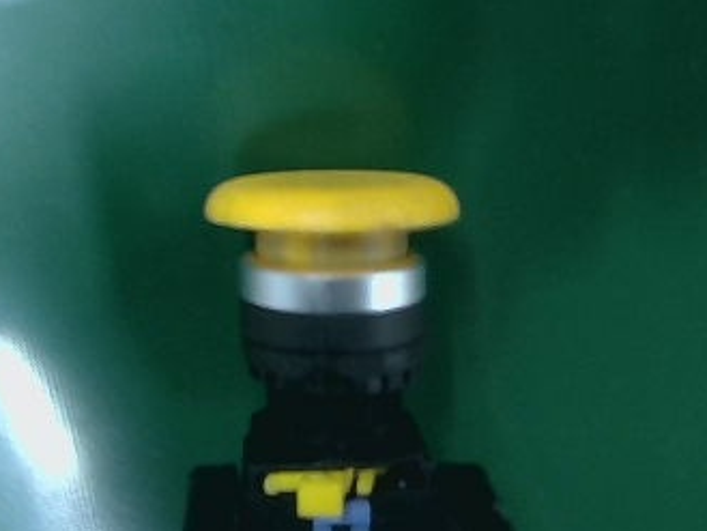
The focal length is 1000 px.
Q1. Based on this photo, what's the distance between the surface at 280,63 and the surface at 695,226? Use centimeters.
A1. 7.8

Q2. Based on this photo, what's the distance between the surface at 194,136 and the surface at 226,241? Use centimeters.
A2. 2.0

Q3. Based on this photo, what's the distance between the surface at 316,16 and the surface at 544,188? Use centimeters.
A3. 4.9

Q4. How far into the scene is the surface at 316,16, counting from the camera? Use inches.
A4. 6.2

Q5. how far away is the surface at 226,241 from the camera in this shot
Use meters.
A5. 0.172

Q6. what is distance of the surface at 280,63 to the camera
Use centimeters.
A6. 16.0

